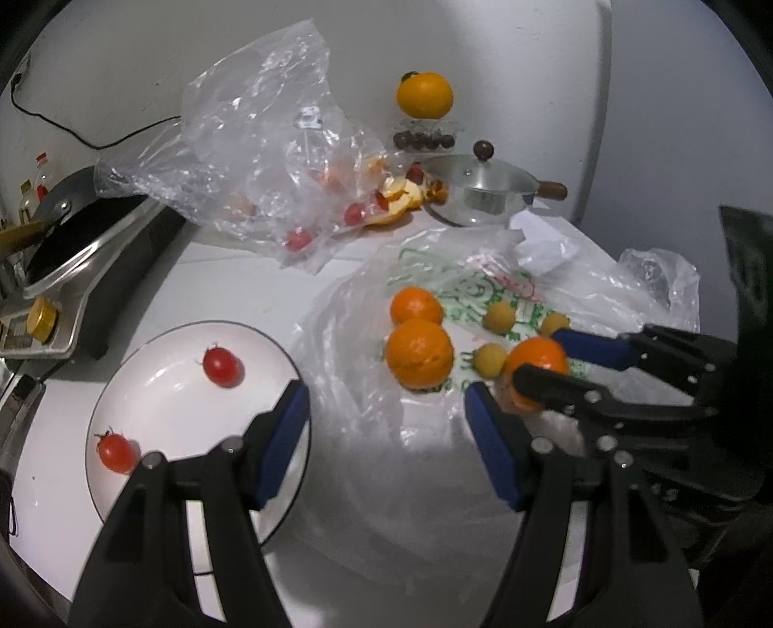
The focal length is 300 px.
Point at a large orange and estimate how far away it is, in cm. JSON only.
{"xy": [420, 349], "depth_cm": 17.1}
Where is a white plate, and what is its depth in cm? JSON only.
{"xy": [159, 400], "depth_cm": 16.9}
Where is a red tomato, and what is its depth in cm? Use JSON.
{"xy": [223, 369], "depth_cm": 17.5}
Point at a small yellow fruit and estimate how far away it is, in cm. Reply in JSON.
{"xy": [489, 358], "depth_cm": 19.0}
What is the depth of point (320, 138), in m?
0.284
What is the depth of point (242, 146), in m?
0.244
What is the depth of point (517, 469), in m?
0.067
